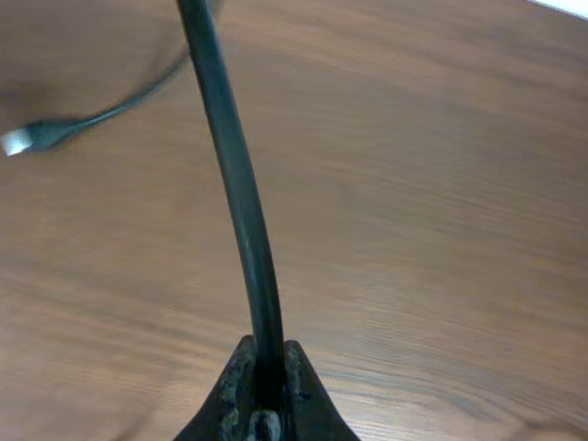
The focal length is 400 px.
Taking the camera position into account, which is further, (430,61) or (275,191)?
(430,61)

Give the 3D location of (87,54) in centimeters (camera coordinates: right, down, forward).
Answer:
(-16.9, -13.6, 31.5)

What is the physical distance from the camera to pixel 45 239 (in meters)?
0.280

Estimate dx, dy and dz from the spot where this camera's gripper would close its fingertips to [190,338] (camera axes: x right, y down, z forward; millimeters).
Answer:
(-71, 52, 194)

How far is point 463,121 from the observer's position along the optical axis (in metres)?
0.383

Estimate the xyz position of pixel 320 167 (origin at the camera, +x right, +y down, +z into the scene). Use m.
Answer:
(0.022, -0.045, 0.341)

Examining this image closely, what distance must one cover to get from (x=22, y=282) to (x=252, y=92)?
0.231m

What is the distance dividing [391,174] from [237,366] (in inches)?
11.88

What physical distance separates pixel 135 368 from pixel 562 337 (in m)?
0.359

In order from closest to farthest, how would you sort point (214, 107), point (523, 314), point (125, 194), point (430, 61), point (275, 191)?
point (214, 107) < point (125, 194) < point (275, 191) < point (523, 314) < point (430, 61)

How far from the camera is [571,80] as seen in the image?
423 millimetres

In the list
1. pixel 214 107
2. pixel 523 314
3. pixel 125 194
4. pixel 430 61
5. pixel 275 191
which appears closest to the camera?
pixel 214 107

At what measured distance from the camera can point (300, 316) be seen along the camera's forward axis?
1.020ft

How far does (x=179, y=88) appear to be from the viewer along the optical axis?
326 millimetres

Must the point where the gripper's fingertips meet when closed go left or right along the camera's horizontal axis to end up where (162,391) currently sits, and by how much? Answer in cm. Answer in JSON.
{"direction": "left", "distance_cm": 8.9}

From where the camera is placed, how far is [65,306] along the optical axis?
274mm

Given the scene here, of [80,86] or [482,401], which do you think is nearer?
[80,86]

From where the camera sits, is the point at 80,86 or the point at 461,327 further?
the point at 461,327

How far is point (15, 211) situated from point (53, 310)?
78 millimetres

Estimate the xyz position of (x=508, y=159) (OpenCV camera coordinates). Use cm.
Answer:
(20.4, -5.8, 38.6)

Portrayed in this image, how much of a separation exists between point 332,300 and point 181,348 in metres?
0.121

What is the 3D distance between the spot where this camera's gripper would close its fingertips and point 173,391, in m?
0.220

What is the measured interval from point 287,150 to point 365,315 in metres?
0.151

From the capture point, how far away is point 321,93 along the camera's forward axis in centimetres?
35.5

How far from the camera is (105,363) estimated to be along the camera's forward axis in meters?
0.273

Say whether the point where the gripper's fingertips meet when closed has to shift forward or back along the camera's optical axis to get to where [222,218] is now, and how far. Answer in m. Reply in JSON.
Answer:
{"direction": "forward", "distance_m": 0.218}

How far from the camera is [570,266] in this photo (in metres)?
0.377
